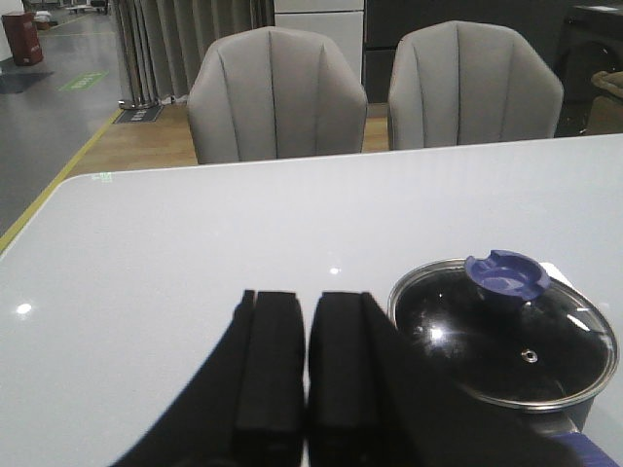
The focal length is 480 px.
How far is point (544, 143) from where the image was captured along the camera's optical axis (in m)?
0.956

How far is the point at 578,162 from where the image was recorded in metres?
0.868

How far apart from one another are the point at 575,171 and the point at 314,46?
776 mm

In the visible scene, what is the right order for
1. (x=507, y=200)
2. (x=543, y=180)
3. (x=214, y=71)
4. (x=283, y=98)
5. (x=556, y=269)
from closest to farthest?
1. (x=556, y=269)
2. (x=507, y=200)
3. (x=543, y=180)
4. (x=214, y=71)
5. (x=283, y=98)

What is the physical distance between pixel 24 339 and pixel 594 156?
37.25 inches

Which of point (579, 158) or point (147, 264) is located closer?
point (147, 264)

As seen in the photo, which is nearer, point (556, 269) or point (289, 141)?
point (556, 269)

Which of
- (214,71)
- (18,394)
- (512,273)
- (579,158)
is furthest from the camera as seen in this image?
(214,71)

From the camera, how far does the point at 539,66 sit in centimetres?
130.1

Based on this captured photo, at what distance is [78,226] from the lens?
718 mm

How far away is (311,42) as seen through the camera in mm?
1339

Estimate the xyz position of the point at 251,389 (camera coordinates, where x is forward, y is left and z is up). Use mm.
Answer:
(78, 10, -29)

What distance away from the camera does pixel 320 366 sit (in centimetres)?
8.9

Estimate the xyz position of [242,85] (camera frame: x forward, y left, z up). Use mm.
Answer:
(1332, 193, 353)

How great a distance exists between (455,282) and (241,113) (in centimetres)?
103.1

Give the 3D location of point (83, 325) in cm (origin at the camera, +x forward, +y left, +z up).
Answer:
(52.9, 25.2, -12.5)

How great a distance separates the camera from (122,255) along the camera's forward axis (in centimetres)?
64.7

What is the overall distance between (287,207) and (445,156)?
0.351 m

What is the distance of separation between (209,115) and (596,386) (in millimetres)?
1116

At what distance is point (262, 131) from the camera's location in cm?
138.5

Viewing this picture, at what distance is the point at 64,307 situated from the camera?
556mm

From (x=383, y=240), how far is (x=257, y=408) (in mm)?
598

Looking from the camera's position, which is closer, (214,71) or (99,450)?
(99,450)
